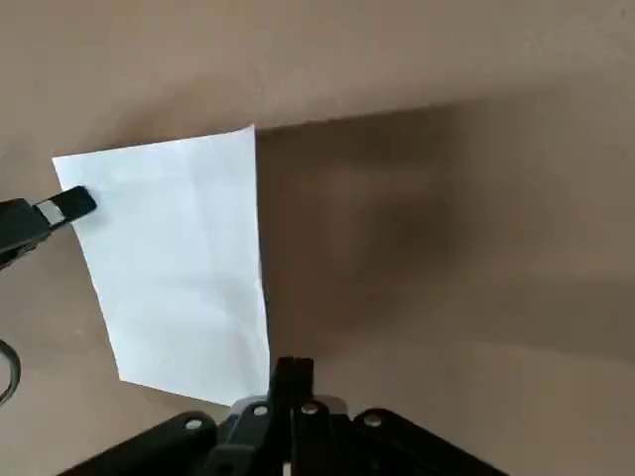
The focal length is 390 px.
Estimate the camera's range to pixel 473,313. About 18.7 cm.
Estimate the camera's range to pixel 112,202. About 28.5 cm.
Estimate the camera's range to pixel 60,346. About 42.2 cm.
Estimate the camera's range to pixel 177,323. About 30.2 cm.
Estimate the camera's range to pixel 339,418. About 11.1 cm.
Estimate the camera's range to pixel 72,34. About 24.7 cm.
